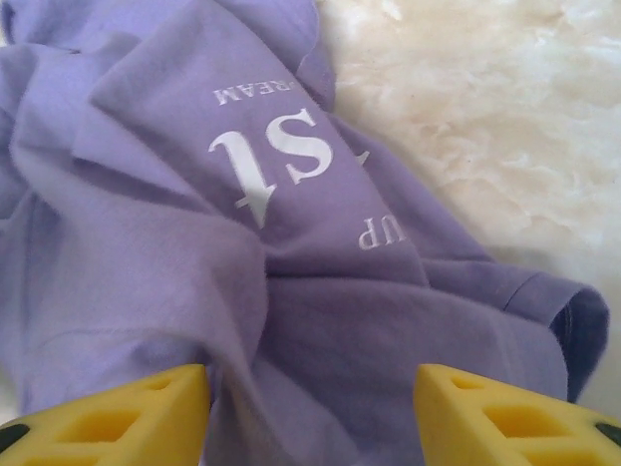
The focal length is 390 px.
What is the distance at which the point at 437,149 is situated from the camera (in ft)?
0.667

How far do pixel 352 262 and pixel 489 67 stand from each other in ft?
0.477

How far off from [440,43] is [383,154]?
0.086 metres

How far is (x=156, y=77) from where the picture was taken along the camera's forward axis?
0.587ft

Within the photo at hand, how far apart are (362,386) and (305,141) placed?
98 millimetres

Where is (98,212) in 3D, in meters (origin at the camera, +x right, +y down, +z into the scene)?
(-0.071, -0.007, 0.130)

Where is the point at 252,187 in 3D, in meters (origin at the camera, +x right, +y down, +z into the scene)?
(-0.023, -0.018, 0.155)

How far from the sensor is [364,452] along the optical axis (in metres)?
0.130

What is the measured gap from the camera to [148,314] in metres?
0.100

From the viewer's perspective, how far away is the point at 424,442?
88mm

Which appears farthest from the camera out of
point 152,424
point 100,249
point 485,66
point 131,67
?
point 485,66

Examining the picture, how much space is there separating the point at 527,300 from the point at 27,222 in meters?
0.220

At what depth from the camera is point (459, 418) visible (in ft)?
0.223

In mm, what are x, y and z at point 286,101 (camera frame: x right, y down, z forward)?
(-11, -58, 174)

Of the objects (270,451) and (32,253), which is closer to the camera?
(270,451)

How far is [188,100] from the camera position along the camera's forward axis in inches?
6.78

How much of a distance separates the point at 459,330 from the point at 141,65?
17.5 cm

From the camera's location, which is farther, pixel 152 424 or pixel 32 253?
pixel 32 253

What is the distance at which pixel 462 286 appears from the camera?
0.158 metres

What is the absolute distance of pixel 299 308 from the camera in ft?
0.457

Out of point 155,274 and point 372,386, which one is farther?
point 372,386

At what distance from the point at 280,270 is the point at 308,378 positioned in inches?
1.54

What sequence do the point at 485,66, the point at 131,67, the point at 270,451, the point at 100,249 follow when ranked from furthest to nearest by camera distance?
1. the point at 485,66
2. the point at 131,67
3. the point at 100,249
4. the point at 270,451
